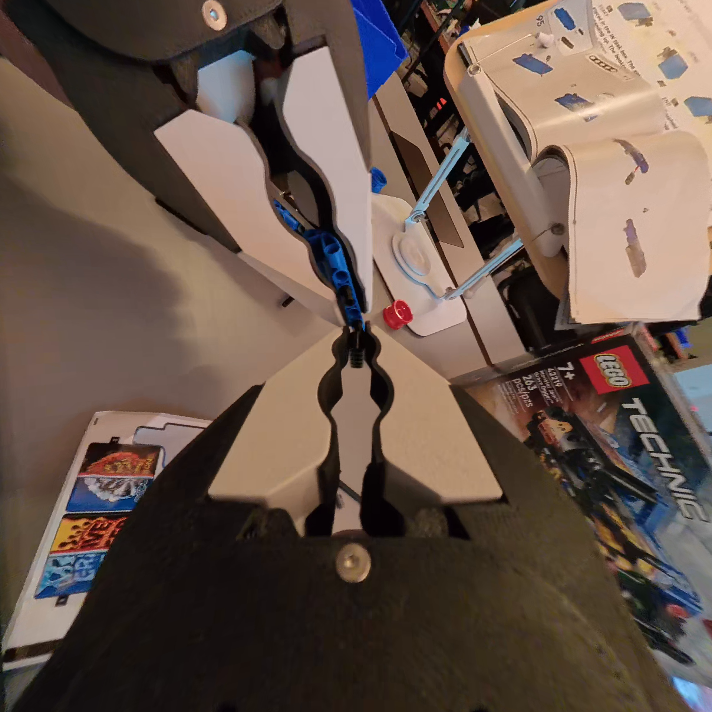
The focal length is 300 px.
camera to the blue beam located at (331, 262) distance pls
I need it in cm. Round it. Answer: 13 cm
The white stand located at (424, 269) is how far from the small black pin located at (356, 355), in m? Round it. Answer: 0.34 m
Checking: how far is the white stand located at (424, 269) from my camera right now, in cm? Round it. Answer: 44 cm
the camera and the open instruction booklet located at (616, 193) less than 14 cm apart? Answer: no
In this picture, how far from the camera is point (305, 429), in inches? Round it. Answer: 3 in
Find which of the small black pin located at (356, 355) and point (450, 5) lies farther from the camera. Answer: point (450, 5)
